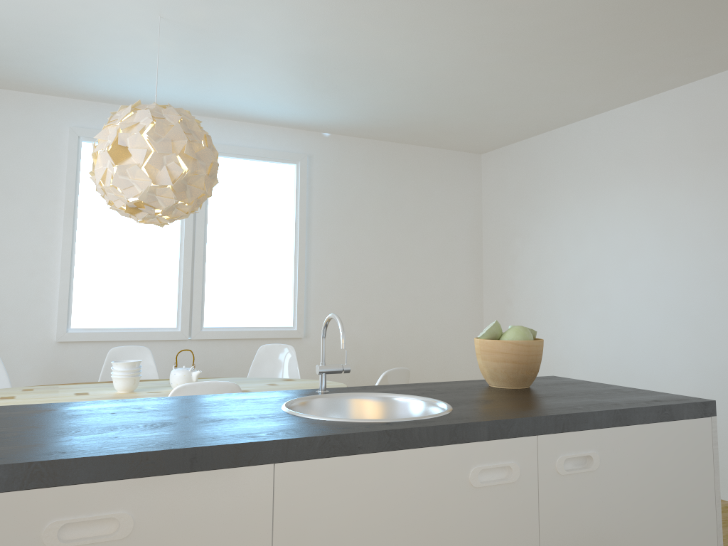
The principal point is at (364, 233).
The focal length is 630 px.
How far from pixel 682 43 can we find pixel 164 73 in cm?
322

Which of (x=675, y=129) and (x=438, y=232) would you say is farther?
(x=438, y=232)

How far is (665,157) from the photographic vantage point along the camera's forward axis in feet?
14.5

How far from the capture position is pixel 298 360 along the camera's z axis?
5.32m

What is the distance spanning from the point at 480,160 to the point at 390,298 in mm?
1736

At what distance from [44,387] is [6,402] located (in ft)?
1.68

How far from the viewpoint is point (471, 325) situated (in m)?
6.12

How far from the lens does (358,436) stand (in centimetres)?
119

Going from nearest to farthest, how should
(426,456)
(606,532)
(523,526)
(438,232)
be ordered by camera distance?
(426,456)
(523,526)
(606,532)
(438,232)

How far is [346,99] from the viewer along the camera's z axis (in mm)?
4703

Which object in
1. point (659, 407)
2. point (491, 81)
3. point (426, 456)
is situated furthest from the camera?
point (491, 81)

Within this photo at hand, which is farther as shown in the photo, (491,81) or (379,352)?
(379,352)

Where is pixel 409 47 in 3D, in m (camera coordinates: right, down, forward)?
(0.27, -1.10, 3.74)

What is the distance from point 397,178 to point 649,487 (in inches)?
179

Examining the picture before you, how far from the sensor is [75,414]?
4.46 ft

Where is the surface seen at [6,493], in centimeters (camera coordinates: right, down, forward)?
(-53, 39, 94)

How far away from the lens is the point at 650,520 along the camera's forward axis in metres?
1.50

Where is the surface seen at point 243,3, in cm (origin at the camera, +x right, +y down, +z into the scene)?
(-61, -117, 320)

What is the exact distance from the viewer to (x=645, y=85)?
4.34m

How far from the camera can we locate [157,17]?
3.36 metres

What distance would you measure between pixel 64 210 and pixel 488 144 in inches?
146

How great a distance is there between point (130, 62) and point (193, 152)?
4.27 feet
